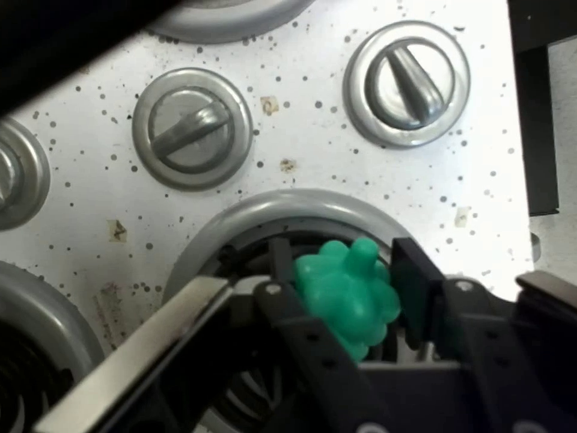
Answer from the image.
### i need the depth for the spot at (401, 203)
208 mm.

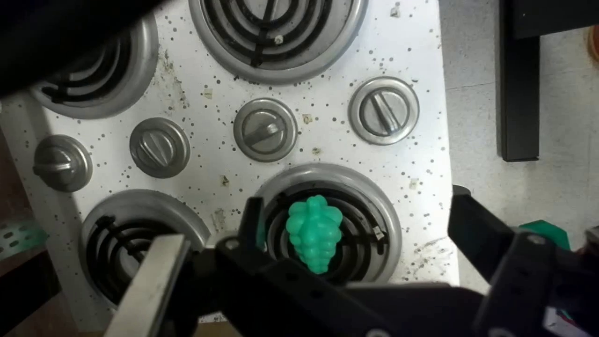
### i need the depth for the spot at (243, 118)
284 mm.

